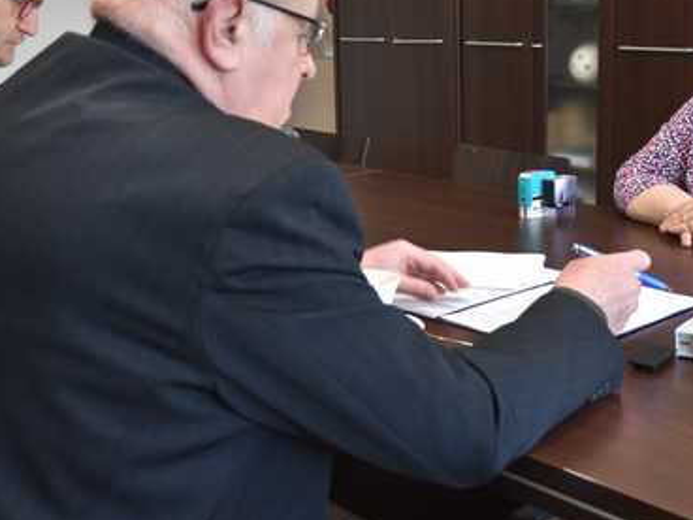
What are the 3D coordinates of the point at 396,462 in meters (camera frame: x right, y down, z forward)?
(0.04, 0.18, 0.89)

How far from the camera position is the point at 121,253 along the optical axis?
830 millimetres

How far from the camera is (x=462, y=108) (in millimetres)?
4771

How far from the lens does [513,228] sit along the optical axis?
195 cm

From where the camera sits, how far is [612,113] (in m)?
4.10

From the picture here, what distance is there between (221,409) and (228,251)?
0.47 ft

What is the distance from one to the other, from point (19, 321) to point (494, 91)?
3955 mm

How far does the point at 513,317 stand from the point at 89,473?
0.65m

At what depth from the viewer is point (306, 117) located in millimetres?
6621

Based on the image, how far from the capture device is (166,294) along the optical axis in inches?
32.4

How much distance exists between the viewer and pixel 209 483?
2.92 feet

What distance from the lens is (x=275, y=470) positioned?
3.05ft

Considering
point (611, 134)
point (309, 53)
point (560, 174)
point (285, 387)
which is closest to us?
point (285, 387)

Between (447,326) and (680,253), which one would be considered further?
(680,253)

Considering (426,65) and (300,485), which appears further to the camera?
(426,65)

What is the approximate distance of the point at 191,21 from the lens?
3.13 ft

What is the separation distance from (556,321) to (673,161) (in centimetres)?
124

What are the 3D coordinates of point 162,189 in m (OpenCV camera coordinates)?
(-0.15, -0.06, 0.83)

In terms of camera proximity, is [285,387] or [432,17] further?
[432,17]

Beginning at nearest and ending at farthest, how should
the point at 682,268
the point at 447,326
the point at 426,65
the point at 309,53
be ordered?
1. the point at 309,53
2. the point at 447,326
3. the point at 682,268
4. the point at 426,65

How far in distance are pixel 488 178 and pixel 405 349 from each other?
6.12ft

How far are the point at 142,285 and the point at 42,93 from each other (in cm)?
26

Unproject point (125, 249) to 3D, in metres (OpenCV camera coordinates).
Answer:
(-0.18, -0.01, 0.83)
